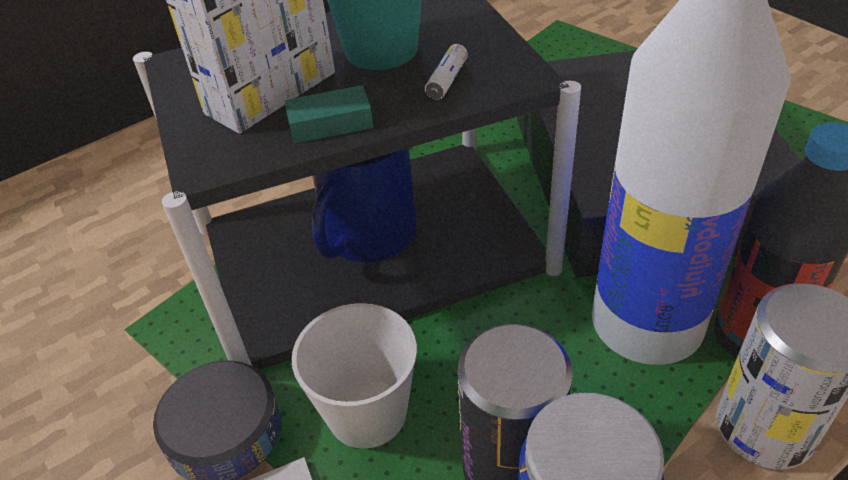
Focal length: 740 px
### Say which is nearer to the lens: the can at (506, 395) or the cup at (357, 371). Reply in plain English.
Between the cup at (357, 371) and the can at (506, 395), the nearer to the camera turns out to be the can.

### Is the point at (350, 205) nearer the camera than the block at (329, 114) is? Reply YES or NO.
NO.

### Please determine whether the point at (698, 271) is closer to the camera than the point at (558, 304). Reply YES or NO.
YES.

